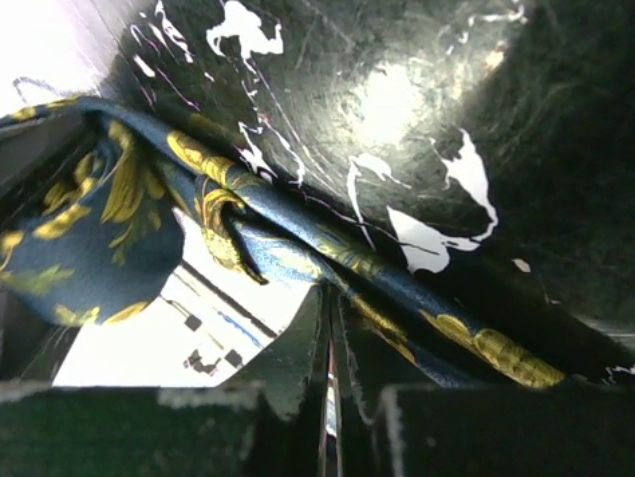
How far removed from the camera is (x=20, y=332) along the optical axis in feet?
0.560

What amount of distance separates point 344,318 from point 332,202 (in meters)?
0.025

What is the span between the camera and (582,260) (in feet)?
0.225

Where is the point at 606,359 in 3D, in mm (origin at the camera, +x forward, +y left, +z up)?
(84, -47, -20)

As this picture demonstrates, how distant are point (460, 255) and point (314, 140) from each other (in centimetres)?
3.3

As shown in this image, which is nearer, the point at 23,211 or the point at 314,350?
the point at 314,350

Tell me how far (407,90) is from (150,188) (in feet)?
0.369

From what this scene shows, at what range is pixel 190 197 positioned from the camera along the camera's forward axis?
156 millimetres

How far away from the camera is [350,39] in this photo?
0.218 ft

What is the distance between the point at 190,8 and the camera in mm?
89

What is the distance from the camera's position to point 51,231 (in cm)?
13.9

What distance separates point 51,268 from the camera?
0.143 m

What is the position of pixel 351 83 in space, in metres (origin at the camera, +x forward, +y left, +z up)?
(0.074, -0.005, 0.022)

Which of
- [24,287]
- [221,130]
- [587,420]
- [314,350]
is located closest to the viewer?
[587,420]

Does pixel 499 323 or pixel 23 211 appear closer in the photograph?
pixel 499 323

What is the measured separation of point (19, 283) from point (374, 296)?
98mm

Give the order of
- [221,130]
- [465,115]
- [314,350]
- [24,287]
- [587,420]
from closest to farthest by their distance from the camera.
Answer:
1. [587,420]
2. [465,115]
3. [314,350]
4. [221,130]
5. [24,287]

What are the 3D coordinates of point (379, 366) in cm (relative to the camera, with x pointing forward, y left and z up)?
(8.7, -1.0, -2.1)

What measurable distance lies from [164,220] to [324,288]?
0.200 feet

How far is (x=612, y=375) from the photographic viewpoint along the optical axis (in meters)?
0.086

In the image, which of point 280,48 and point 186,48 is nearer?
point 280,48

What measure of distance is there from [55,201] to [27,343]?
48mm

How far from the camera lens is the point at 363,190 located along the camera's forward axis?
0.098 meters
